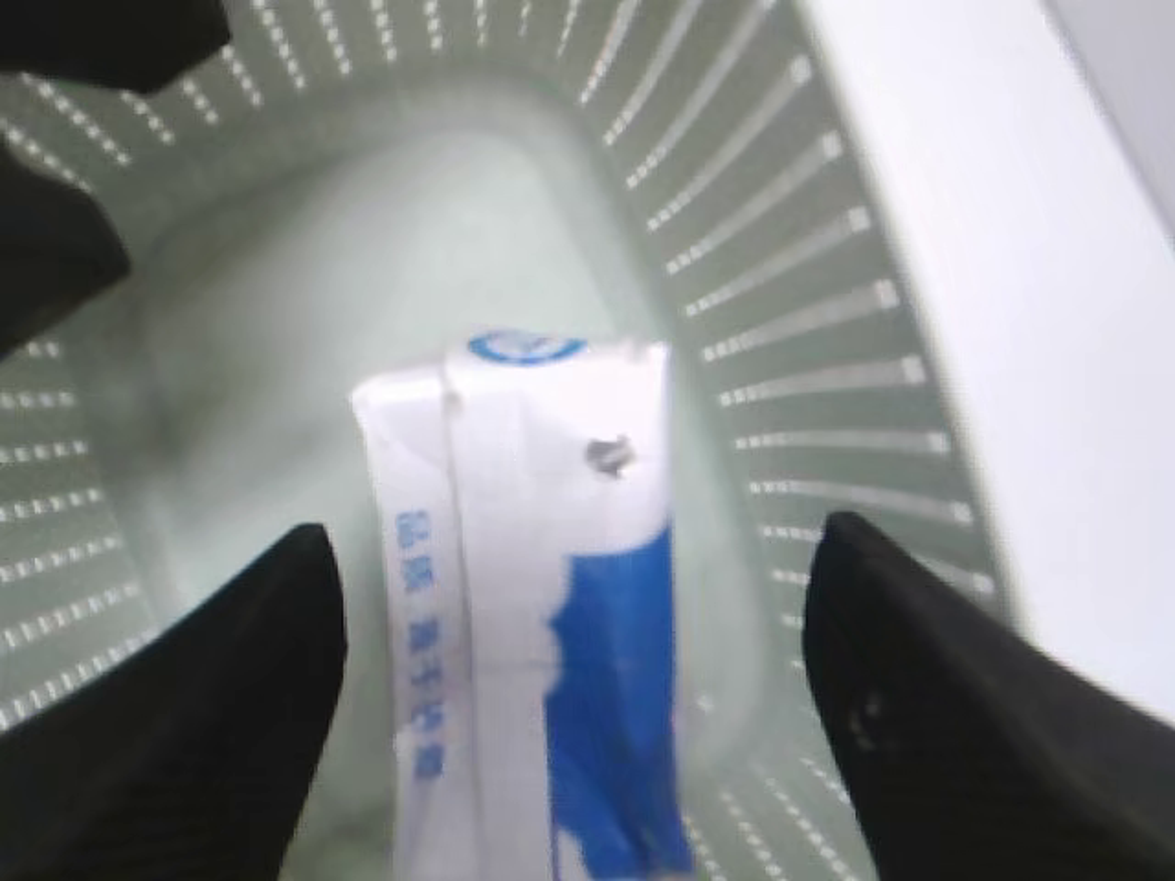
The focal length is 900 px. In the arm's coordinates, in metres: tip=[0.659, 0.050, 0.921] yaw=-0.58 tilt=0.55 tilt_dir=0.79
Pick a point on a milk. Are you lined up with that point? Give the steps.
Milk: pixel (524, 553)
Where the gripper would land: (582, 595)
Error right in the picture ~ -0.009 m
Error up in the picture ~ 0.006 m
Picture right, in the arm's axes = (cos(yaw), sin(yaw)) = (cos(-0.58), sin(-0.58)) = (0.836, -0.548)
Picture up, in the arm's axes = (-sin(yaw), cos(yaw)) = (0.548, 0.836)
Move = error right * picture right + error up * picture up = -0.009 * (0.836, -0.548) + 0.006 * (0.548, 0.836) = (-0.004, 0.010) m
Target = tip + move = (0.659, 0.050) + (-0.004, 0.010) = (0.655, 0.060) m
Distance to move = sqrt((-0.004)**2 + 0.010**2) = 0.011 m
Lined up (within 0.02 m)? 0.011 < 0.02, so yes
